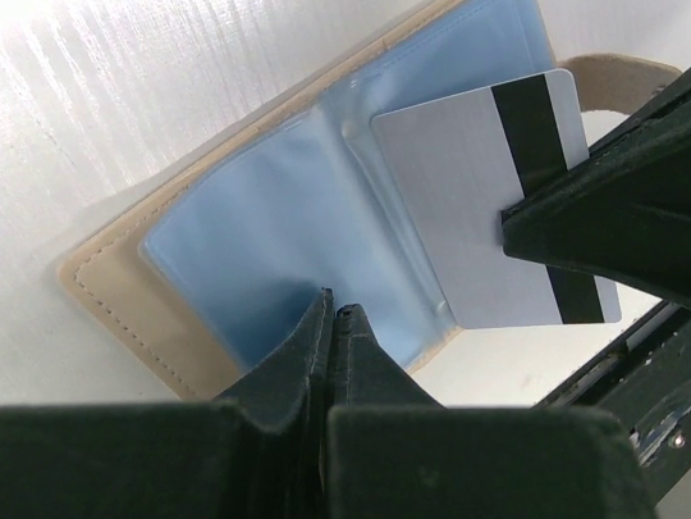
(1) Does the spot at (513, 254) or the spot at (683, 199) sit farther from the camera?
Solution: spot at (513, 254)
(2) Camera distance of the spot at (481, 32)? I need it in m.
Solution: 0.150
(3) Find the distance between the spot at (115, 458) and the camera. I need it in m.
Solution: 0.033
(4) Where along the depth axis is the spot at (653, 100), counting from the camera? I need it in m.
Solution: 0.113
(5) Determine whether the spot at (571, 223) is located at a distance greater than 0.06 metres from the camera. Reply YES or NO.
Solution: YES.
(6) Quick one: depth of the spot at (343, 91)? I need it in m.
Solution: 0.137
